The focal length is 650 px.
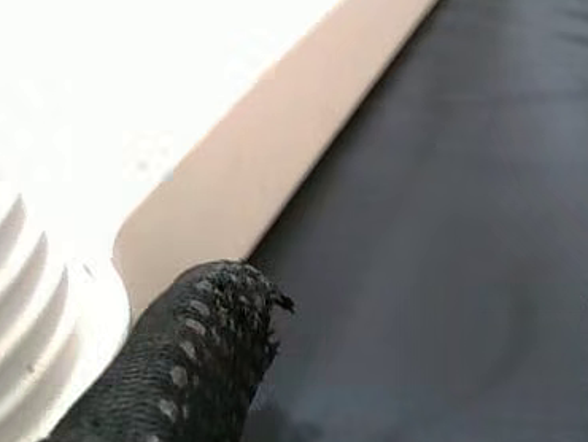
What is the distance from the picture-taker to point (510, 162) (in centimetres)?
18.6

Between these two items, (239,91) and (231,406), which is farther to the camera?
(239,91)

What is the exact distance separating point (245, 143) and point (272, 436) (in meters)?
0.066

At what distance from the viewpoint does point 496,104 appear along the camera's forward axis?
0.213 metres

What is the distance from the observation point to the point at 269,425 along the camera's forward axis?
12.5 cm

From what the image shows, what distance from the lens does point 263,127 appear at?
159 mm

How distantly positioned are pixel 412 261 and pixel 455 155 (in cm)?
5.0

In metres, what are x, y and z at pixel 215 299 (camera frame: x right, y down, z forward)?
(-0.011, 0.011, 0.088)

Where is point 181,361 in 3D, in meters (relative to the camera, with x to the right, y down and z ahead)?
(-0.012, 0.016, 0.072)

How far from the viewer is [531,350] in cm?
12.7

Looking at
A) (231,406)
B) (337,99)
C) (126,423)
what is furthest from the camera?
(337,99)

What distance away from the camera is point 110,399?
6.5 cm

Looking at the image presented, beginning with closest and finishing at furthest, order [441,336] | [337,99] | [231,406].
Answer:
[231,406], [441,336], [337,99]

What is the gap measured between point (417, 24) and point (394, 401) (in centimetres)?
18.2

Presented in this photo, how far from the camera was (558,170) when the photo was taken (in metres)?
0.179

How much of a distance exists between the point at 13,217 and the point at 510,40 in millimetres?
223

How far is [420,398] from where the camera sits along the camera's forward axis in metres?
0.124

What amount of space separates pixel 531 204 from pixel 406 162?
4.2 cm

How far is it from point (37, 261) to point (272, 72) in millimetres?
93

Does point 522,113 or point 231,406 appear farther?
point 522,113

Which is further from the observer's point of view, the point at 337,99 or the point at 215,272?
the point at 337,99

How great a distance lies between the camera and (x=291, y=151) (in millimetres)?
176

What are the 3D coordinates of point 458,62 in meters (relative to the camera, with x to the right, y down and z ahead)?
(0.062, -0.060, 0.240)
